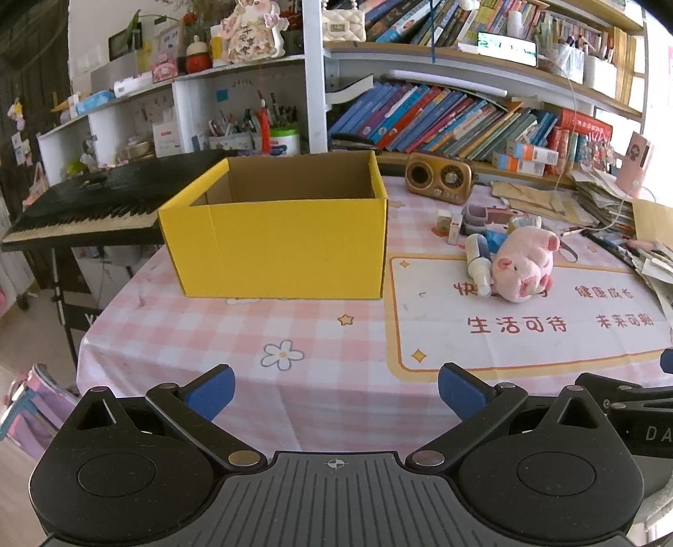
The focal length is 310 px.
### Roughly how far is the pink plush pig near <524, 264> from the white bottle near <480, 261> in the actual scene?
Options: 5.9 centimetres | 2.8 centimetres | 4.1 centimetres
5.9 centimetres

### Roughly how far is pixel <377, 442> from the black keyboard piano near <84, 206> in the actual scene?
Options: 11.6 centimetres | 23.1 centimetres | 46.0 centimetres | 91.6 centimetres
91.6 centimetres

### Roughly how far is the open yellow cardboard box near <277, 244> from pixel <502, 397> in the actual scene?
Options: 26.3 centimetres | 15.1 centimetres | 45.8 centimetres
26.3 centimetres

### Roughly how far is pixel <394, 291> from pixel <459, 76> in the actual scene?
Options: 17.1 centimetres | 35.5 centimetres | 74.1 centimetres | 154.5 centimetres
74.1 centimetres

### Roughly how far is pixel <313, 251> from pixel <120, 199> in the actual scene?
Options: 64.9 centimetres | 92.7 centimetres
64.9 centimetres

